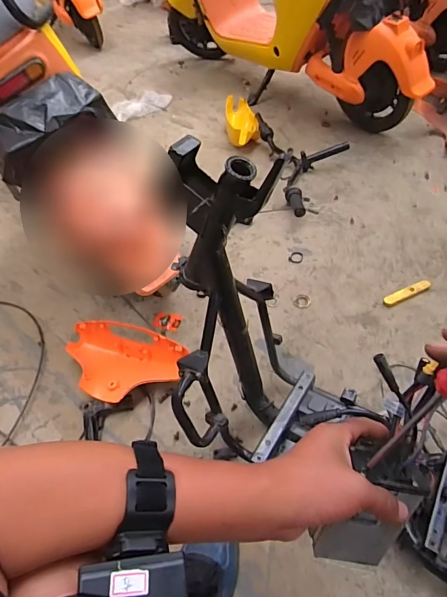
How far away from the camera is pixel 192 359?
648 millimetres

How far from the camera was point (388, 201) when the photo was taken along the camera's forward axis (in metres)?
1.33

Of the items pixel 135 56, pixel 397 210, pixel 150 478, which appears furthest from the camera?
pixel 135 56

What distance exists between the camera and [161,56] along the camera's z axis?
234.6cm

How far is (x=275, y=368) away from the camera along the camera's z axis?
88.2cm

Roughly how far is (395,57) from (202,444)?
135.8 cm

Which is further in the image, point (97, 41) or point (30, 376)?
point (97, 41)

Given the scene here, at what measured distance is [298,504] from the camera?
30.2 cm

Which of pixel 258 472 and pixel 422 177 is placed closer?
pixel 258 472

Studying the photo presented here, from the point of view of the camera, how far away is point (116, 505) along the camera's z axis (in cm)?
28.0

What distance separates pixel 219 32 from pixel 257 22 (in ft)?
0.60

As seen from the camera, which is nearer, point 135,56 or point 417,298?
point 417,298

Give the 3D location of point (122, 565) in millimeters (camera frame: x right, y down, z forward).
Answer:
(-66, 175, 264)

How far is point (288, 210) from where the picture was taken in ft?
4.29

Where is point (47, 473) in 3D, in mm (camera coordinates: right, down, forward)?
(-122, 121, 280)

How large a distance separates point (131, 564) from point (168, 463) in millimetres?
67

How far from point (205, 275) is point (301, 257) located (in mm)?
623

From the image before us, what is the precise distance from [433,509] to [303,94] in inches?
68.34

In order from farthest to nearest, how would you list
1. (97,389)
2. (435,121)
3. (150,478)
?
1. (435,121)
2. (97,389)
3. (150,478)

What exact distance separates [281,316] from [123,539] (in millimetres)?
818

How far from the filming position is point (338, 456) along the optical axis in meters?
0.33

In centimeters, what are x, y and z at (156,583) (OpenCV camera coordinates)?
(-4.4, 18.5, 26.2)

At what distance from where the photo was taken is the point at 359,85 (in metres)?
1.44
